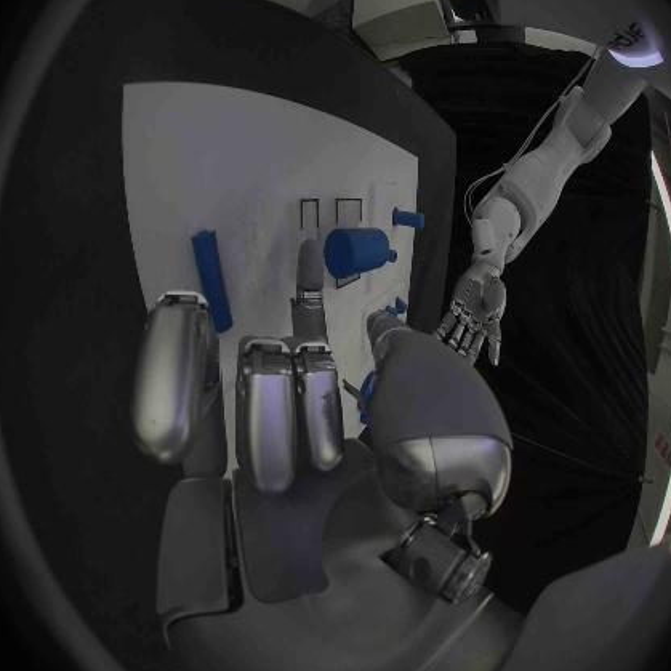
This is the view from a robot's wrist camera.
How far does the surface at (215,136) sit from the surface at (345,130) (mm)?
around 121 millimetres
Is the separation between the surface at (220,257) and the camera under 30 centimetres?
yes
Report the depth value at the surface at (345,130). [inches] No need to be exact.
around 6 inches
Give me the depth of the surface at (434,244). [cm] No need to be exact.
around 44 centimetres
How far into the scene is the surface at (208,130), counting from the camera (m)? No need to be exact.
around 0.09 metres
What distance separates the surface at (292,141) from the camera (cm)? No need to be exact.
around 13 centimetres
